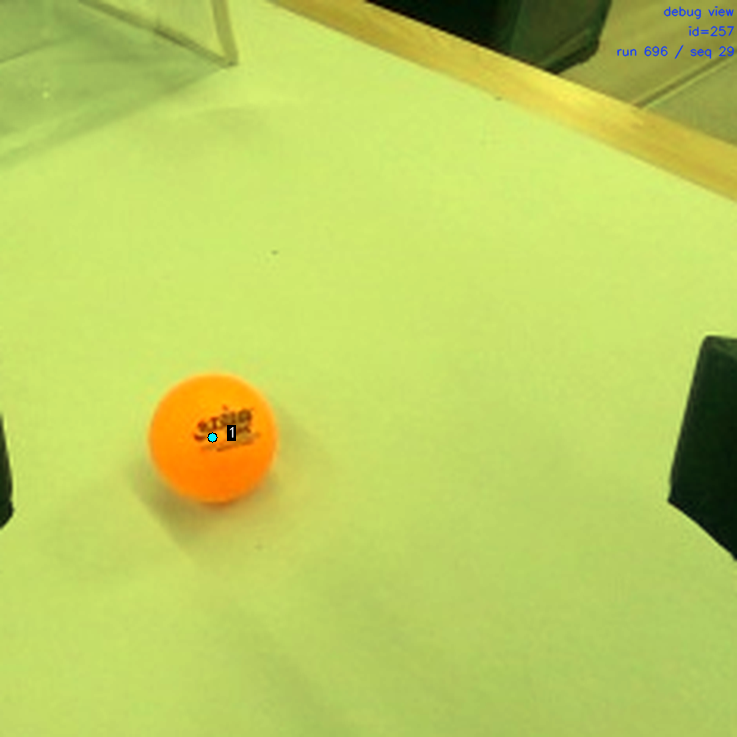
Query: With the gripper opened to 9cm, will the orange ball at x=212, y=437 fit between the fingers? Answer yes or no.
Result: Yes.
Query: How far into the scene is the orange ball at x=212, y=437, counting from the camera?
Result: 19.8cm.
